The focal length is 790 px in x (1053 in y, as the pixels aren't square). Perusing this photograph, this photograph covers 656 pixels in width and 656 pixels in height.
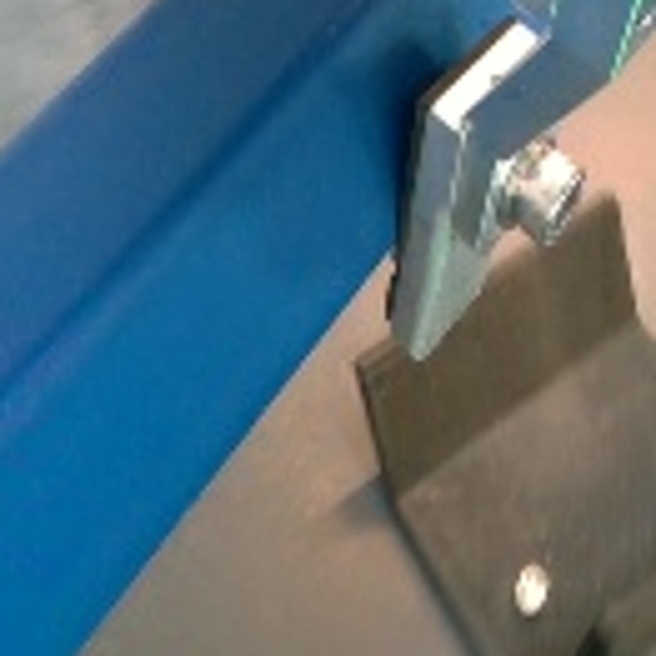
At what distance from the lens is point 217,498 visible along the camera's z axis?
0.284 meters

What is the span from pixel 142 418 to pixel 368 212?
5.0cm

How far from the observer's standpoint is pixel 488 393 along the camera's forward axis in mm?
293

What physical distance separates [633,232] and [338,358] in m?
0.141

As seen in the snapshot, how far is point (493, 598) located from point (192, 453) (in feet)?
0.553

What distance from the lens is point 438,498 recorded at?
0.920 feet

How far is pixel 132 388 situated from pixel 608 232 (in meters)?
0.244

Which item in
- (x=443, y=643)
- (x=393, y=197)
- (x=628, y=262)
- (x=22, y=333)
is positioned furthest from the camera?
(x=628, y=262)

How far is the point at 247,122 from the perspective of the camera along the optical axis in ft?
0.378

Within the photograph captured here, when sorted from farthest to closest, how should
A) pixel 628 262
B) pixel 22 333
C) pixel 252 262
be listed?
pixel 628 262 → pixel 252 262 → pixel 22 333

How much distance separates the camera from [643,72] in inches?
16.03

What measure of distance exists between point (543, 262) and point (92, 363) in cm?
22.5

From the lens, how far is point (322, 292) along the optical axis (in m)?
0.137

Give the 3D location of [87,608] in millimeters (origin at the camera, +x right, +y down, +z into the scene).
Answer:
(-36, 32, 114)

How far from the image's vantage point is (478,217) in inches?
4.92

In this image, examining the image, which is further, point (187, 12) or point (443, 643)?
point (443, 643)

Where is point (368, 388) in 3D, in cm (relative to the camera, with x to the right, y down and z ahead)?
(1.3, 1.5, 27.0)

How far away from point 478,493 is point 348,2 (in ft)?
0.603

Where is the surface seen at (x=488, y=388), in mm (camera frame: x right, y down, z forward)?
(58, 17, 293)

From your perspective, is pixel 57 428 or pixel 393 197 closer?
pixel 57 428

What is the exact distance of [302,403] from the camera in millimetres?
305

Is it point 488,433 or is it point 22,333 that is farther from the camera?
point 488,433

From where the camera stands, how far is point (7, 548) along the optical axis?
0.100 m
